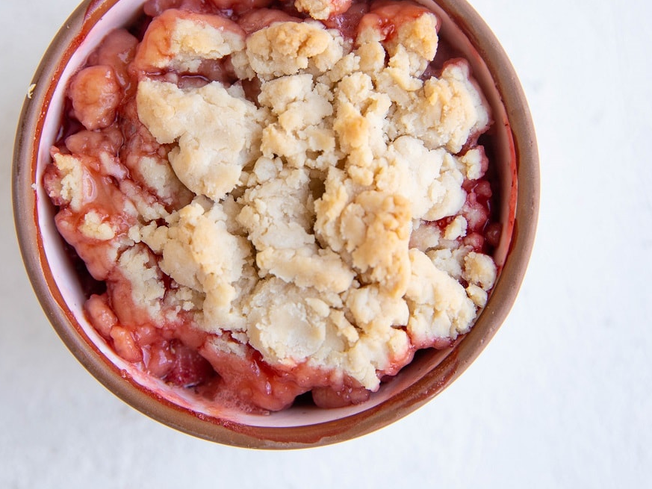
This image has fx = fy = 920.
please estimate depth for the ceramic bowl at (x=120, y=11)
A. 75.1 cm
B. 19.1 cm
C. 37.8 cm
B. 19.1 cm
